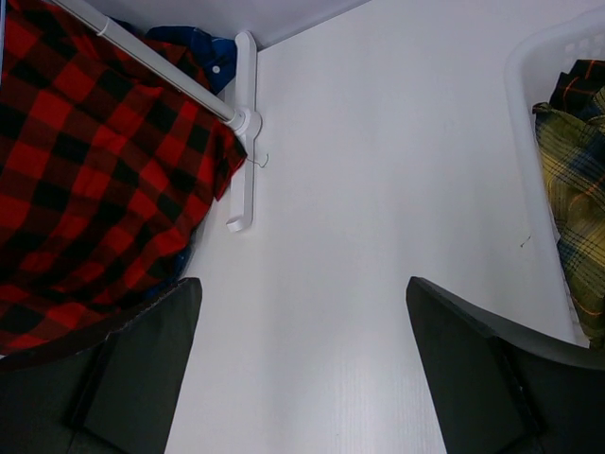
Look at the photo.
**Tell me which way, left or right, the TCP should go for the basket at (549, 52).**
Right, that's it.

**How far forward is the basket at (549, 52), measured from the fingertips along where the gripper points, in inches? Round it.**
Close to 10 inches.

